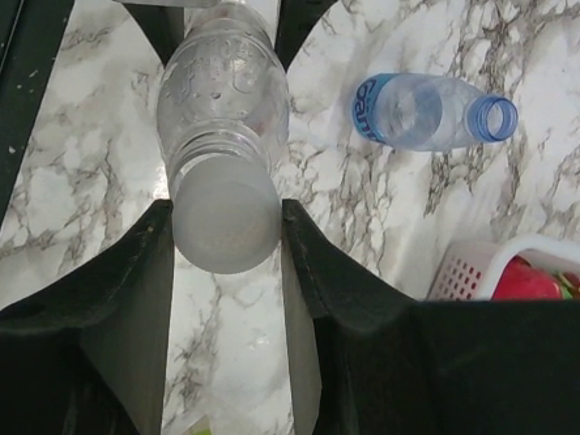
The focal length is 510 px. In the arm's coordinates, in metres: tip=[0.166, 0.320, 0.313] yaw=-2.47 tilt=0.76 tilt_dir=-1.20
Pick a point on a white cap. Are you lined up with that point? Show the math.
White cap: at (227, 226)
Spot straight below the gripper: (229, 211)
Offset right in the image ≈ -0.002 m
Offset up in the image ≈ -0.001 m
Image right, in the arm's axes = (cos(yaw), sin(yaw)) = (cos(-2.47), sin(-2.47)) = (-0.783, -0.622)
Image up, in the arm's axes = (-sin(yaw), cos(yaw)) = (0.622, -0.783)
Move = offset right × image right + offset up × image up = -0.002 × (-0.783, -0.622) + (-0.001) × (0.622, -0.783) = (0.001, 0.002) m
New position = tip + move = (0.166, 0.320) + (0.001, 0.002) = (0.167, 0.322) m
Length of the move = √(0.001² + 0.002²) = 0.002 m
Lined up (within 0.02 m)? 0.002 < 0.02, so yes
